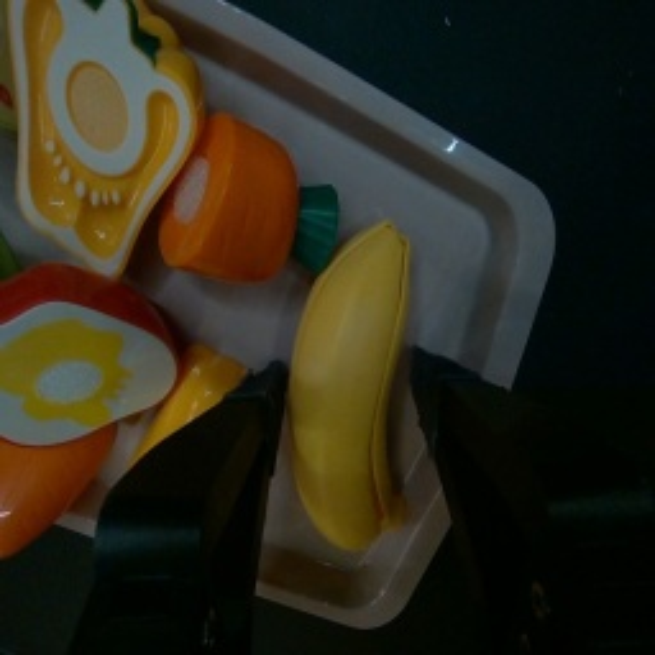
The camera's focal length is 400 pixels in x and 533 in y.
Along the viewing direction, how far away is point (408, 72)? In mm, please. 139 millimetres
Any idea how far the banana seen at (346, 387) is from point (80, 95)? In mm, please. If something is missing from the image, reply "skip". 98 millimetres
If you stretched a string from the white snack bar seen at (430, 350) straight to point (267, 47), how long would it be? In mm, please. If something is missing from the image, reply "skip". skip
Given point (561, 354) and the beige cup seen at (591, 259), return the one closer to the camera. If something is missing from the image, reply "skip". skip
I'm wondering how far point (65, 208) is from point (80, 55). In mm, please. 32 millimetres
